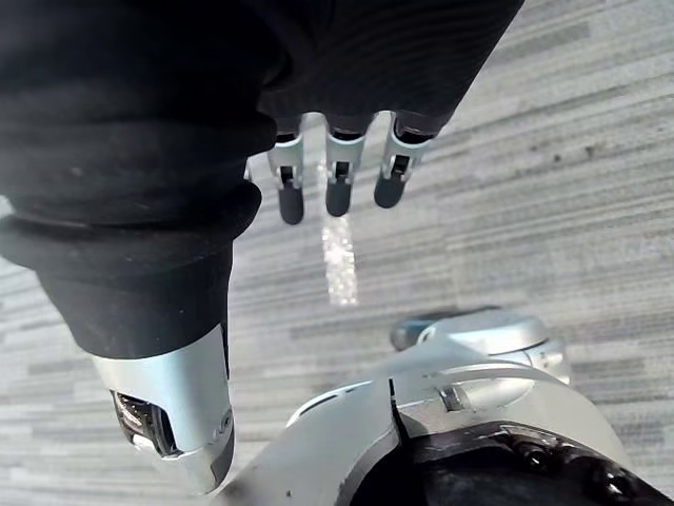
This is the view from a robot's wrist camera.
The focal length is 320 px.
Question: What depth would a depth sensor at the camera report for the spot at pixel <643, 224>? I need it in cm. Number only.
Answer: 46.7

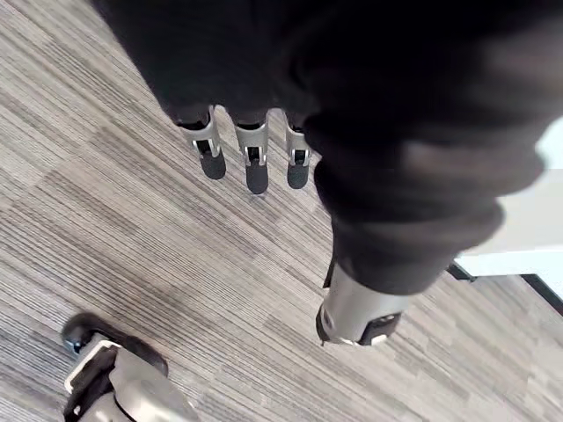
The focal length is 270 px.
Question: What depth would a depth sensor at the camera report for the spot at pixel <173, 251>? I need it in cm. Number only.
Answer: 55.3

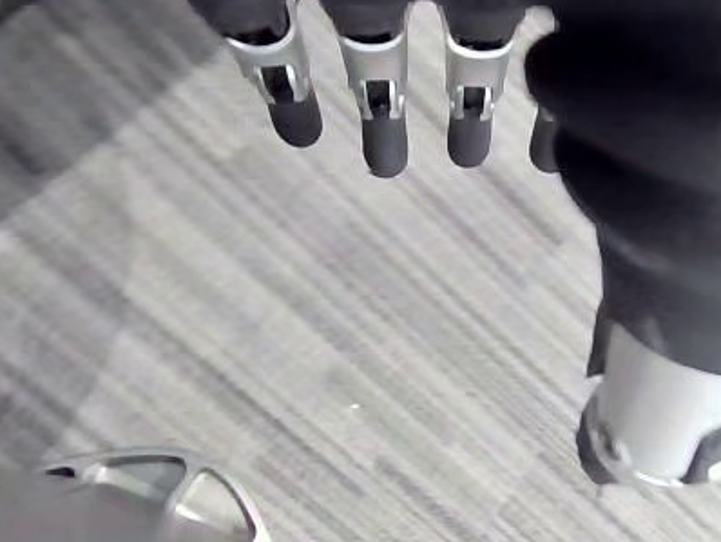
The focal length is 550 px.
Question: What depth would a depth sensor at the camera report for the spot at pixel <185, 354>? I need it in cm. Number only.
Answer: 60.9

